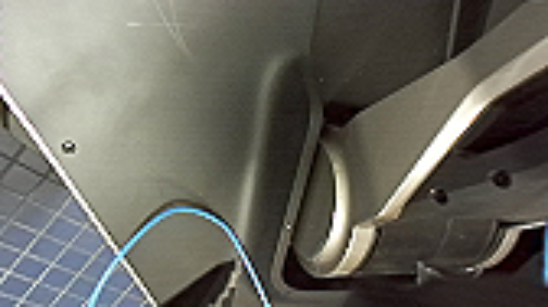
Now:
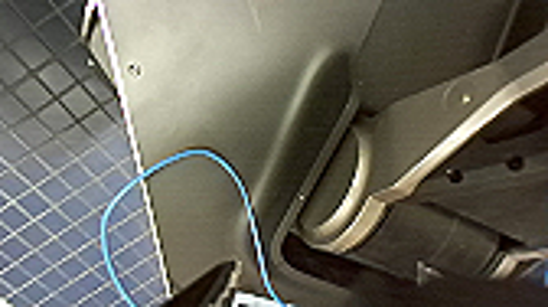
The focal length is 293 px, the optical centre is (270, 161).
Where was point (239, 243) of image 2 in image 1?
[239, 279]
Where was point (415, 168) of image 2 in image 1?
[395, 194]
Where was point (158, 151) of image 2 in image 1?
[126, 224]
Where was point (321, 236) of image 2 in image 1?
[319, 266]
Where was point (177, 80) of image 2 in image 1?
[120, 142]
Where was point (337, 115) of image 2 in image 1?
[303, 135]
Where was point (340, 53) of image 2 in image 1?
[290, 62]
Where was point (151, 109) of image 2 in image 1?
[102, 182]
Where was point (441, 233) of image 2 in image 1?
[439, 232]
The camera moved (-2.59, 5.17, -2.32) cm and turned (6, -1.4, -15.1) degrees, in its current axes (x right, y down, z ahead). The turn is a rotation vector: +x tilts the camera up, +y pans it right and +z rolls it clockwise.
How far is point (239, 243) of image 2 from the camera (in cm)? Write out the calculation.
Same point in image 1: (239, 279)
Lens distortion: small
With the camera's turn undone = (239, 279) rotated by (-6, 1.4, 15.1) degrees = (210, 303)
Parallax in y = 303 - 243 = 60 px
Pixels from centre = 303 - 161 = 142 px
Depth = (focal length · move down - pixels from centre · move ahead) / parallax = (293 · 5.17 - 142 · (-2.32)) / 60 = (1514.81 - (-329.44)) / 60 = 1844.25 / 60 = 30.7 cm
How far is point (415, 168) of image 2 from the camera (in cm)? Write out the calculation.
Same point in image 1: (395, 194)
Lens distortion: small
With the camera's turn undone = (395, 194) rotated by (-6, 1.4, 15.1) degrees = (389, 259)
Parallax in y = 259 - 168 = 91 px
Pixels from centre = 259 - 161 = 98 px
Depth = (focal length · move down - pixels from centre · move ahead) / parallax = (293 · 5.17 - 98 · (-2.32)) / 91 = (1514.81 - (-227.36)) / 91 = 1742.17 / 91 = 19.1 cm
